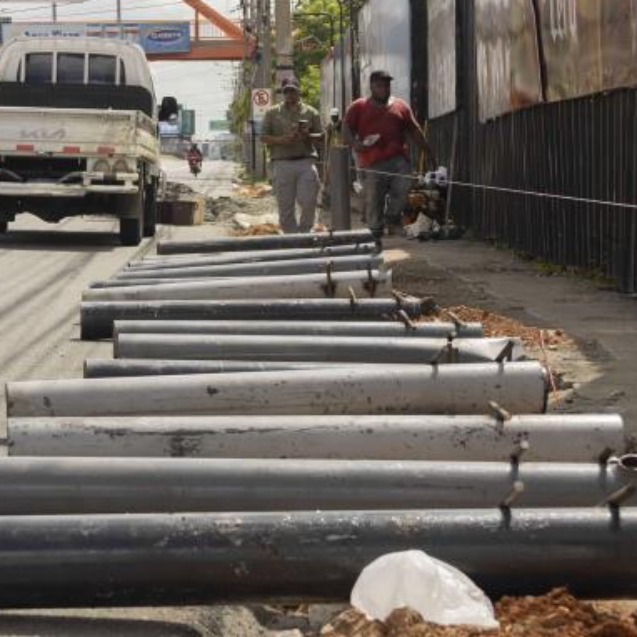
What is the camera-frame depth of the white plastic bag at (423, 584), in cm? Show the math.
Edge pixels: (349, 594), (493, 604)
Actual size across the line of sight ≈ 29.4 cm
Size in pixels = √((493 − 349)² + (604 − 594)²) = 144 px
Focal length ≈ 1740 px
Depth = focal length × actual size ÷ size in pixels = 1740 × 29.4 ÷ 144 = 355.2 cm
